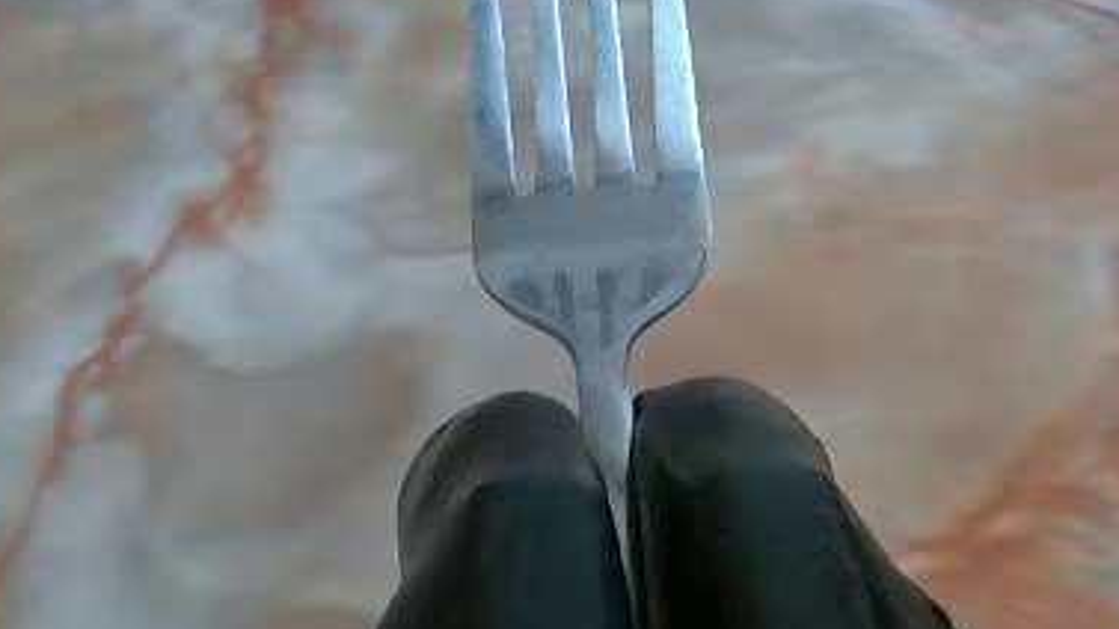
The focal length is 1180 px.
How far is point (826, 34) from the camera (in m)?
0.32
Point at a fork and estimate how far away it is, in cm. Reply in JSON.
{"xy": [595, 259], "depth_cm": 11.8}
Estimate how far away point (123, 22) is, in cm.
38.0
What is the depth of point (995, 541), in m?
0.19
